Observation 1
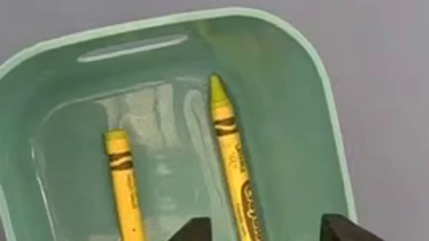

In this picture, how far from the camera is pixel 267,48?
0.167 meters

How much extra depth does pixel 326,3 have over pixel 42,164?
0.035 meters

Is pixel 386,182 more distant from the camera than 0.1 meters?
yes

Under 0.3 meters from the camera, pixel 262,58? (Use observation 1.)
yes

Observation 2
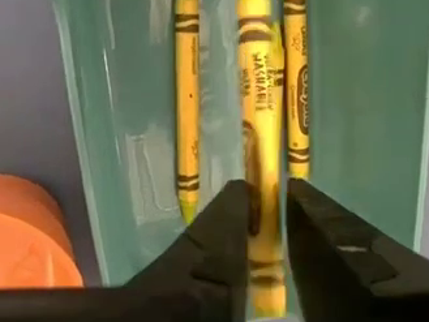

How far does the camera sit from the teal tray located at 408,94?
0.127 meters

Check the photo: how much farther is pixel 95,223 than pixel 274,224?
0.020 meters

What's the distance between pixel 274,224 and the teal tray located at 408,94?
0.060 meters

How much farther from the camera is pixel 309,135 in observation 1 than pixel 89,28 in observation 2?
0.027 meters

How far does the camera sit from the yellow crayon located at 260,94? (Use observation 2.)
0.108 meters

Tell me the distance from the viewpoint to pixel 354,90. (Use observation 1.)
0.227 meters

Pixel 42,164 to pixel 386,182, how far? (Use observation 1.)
0.145 meters

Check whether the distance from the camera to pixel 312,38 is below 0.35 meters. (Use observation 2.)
yes

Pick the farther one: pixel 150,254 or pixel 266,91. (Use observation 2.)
pixel 150,254

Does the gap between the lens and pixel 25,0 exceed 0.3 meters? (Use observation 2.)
no

